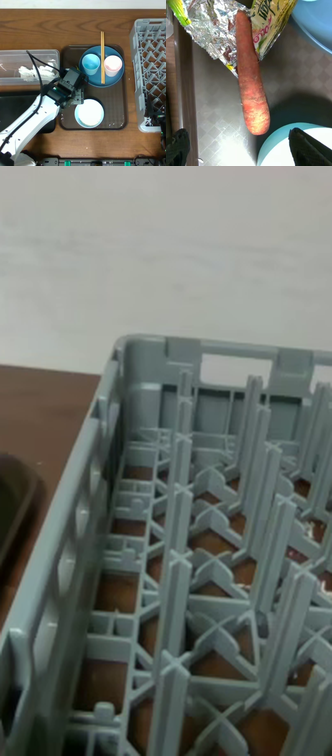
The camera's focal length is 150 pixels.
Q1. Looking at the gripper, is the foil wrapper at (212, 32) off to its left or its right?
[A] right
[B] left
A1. B

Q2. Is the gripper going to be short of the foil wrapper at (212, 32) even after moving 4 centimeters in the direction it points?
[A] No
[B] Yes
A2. B

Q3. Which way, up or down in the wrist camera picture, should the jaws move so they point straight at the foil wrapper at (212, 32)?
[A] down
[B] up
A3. B

